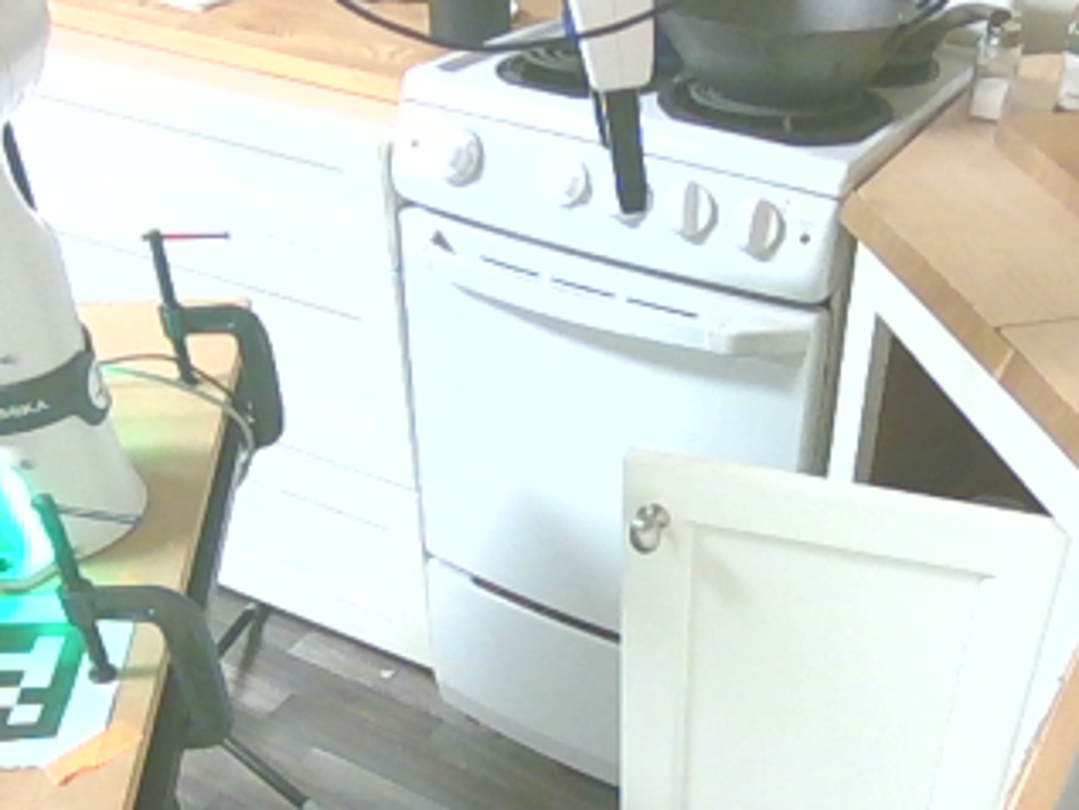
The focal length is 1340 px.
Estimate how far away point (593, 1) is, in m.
0.751
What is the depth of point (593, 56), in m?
0.767
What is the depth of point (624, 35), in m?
0.763
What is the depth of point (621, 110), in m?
0.832
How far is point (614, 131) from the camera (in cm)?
84.2
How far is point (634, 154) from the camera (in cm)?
85.7
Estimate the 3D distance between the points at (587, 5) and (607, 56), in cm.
3.0
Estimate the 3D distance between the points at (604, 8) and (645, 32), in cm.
2.7
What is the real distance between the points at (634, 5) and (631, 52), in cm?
2.6
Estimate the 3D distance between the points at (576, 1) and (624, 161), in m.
0.126
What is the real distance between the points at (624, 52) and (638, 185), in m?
0.117
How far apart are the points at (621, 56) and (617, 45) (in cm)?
0.6
